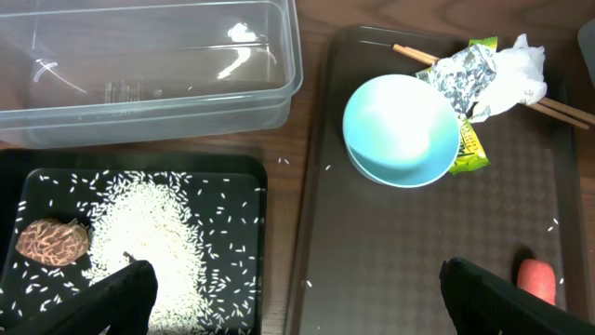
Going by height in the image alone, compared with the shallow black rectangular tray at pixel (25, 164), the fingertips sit lower.
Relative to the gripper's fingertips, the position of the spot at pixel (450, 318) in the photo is lower.
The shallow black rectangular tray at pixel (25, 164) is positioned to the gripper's left.
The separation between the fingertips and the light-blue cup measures 28.5 cm.
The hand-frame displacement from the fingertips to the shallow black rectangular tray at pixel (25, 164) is 28.6 cm to the left, 6.1 cm down and 21.0 cm forward.
